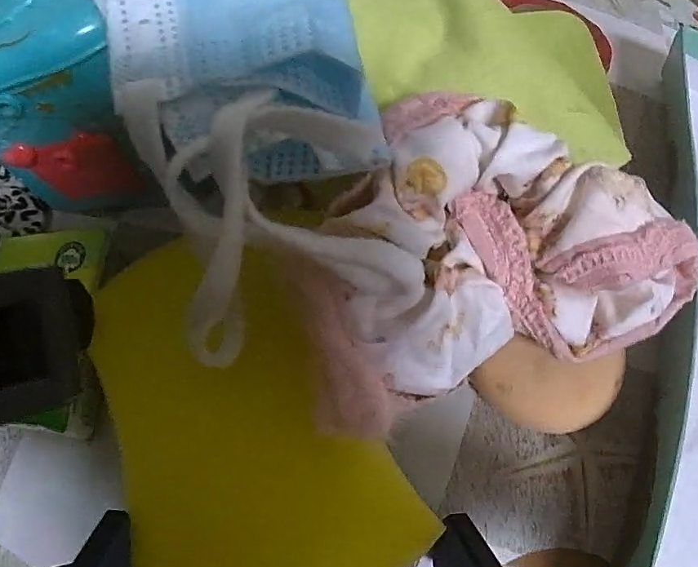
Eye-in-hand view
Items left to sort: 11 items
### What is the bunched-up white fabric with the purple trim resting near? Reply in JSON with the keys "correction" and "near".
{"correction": "The trim on the white fabric is pink, not purple.", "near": "a rounded tan object"}

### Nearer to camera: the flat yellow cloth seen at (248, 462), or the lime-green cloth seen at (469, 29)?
Pretty sure it's the flat yellow cloth.

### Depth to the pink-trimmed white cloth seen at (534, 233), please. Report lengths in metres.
It's roughly 0.102 m from the lens.

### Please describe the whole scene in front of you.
I see a cluttered collection of items, including a yellow sheet-like piece, a lime-green one, a bunched white fabric with pink trim and a pale blue piece with white straps. A turquoise item with a red part sits at the upper left, and a rounded tan object is partly under the white fabric.

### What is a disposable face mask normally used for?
It is worn over the nose and mouth to help block droplets and dust.

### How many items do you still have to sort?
I still have 11 items to sort.

